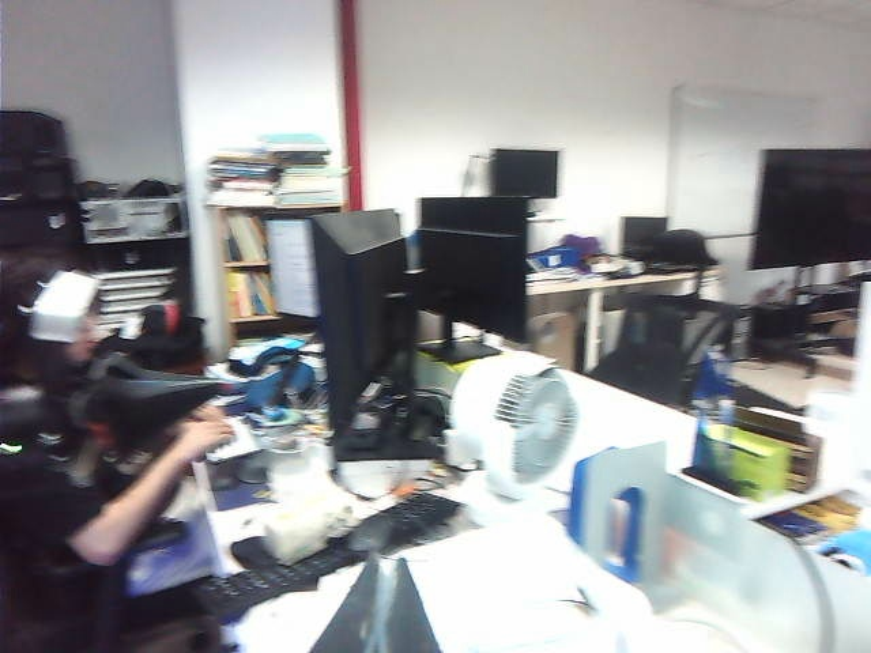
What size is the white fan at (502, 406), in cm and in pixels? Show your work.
True size: about 25.6 cm
Edges: (486, 357), (531, 493)
Size in pixels = sqrt((531 - 486)^2 + (493 - 357)^2) = 143 px
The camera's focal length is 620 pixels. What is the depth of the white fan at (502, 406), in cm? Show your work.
Depth = focal length * true size / size in pixels = 620 * 25.6 / 143 = 111.0 cm
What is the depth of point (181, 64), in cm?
289.6
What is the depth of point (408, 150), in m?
3.819
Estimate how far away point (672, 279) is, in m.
4.151
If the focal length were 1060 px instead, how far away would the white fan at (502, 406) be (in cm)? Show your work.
Depth = focal length * true size / size in pixels = 1060 * 25.6 / 143 = 189.8 cm
